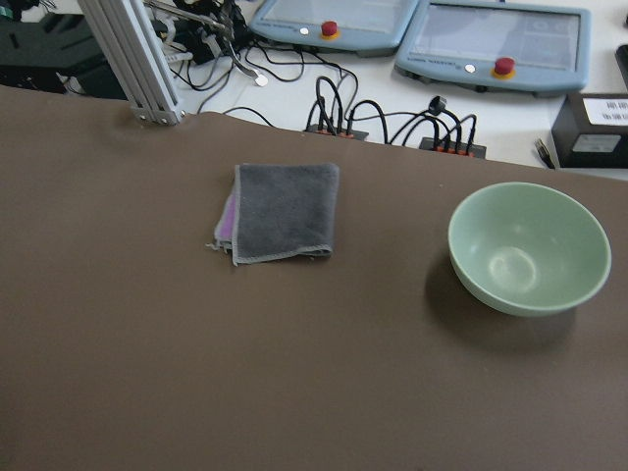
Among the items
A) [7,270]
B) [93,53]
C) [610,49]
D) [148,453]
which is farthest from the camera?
[610,49]

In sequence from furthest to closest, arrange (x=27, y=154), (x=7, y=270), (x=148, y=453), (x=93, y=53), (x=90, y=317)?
(x=93, y=53) > (x=27, y=154) > (x=7, y=270) > (x=90, y=317) > (x=148, y=453)

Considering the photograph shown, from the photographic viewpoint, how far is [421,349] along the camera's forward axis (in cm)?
41.0

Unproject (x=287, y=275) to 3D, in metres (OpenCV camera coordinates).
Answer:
(-0.028, 0.042, 0.467)

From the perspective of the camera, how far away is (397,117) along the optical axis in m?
0.719

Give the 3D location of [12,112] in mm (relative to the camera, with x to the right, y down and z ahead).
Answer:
(-447, -180, 666)

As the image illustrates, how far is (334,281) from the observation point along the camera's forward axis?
45.8 centimetres

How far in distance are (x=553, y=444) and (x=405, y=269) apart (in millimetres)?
191

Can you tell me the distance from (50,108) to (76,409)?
458mm

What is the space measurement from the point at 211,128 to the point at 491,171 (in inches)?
13.96

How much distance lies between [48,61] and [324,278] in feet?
1.898

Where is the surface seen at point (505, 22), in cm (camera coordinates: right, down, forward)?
(33.5, -37.3, 79.7)

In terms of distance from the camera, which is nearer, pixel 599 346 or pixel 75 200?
pixel 599 346

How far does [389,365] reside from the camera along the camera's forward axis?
1.329ft

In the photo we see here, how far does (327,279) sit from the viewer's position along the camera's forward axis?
1.507ft

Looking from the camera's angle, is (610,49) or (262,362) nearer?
(262,362)

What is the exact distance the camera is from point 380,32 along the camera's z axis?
2.658 feet

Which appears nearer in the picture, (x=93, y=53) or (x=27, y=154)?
(x=27, y=154)

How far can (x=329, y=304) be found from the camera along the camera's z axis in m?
0.444

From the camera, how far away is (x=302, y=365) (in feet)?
1.355

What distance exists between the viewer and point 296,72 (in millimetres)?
818

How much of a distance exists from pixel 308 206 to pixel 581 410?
12.36 inches

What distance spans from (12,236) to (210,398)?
0.326 meters
